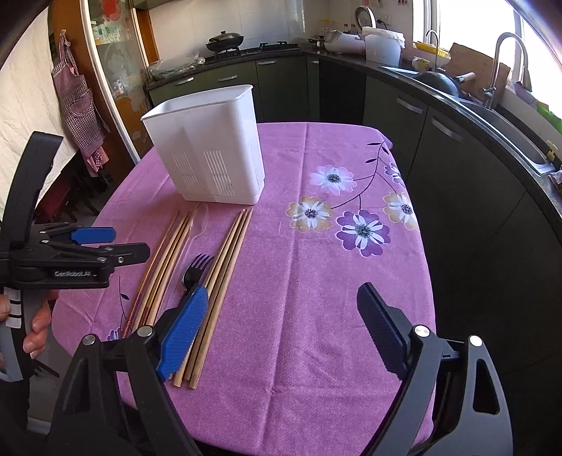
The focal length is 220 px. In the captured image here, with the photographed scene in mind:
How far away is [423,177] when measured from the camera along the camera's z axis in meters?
0.63

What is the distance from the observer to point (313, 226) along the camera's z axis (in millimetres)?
274

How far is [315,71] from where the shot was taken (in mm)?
1242

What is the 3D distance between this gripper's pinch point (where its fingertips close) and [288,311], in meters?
0.09

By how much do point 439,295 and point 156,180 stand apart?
3.142ft

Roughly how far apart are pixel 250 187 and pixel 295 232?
0.08 metres

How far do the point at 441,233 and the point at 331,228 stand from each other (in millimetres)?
583

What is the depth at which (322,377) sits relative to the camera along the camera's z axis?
0.17 meters

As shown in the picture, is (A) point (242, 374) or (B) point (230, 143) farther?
(B) point (230, 143)

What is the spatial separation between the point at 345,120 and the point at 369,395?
4.237 feet

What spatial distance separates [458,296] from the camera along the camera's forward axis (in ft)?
1.70

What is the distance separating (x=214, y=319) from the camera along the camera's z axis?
0.681 ft

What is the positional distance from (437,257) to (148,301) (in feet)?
2.75

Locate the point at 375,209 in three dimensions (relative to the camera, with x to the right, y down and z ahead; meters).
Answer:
(0.135, -0.031, 0.283)

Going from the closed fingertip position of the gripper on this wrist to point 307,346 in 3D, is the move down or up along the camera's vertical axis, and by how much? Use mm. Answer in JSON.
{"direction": "down", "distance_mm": 75}

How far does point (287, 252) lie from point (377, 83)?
865 mm

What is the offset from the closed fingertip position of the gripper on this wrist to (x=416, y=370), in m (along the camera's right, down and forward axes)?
(0.044, 0.009, -0.081)

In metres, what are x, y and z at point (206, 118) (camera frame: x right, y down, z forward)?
(-0.078, -0.120, 0.198)

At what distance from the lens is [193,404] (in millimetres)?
152

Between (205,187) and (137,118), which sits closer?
(205,187)

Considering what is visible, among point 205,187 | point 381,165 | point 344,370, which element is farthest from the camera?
point 381,165

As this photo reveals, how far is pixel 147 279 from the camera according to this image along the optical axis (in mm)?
248

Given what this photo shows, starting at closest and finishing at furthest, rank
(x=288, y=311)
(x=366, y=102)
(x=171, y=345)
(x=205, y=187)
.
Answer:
(x=171, y=345) → (x=288, y=311) → (x=205, y=187) → (x=366, y=102)

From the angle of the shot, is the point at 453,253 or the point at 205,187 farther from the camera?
the point at 453,253

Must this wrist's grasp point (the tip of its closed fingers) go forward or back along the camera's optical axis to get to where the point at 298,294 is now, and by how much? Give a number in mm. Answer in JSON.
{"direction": "forward", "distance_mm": 92}

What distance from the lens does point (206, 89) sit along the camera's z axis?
1360mm

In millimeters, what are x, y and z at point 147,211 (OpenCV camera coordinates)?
(-233, -36, 332)
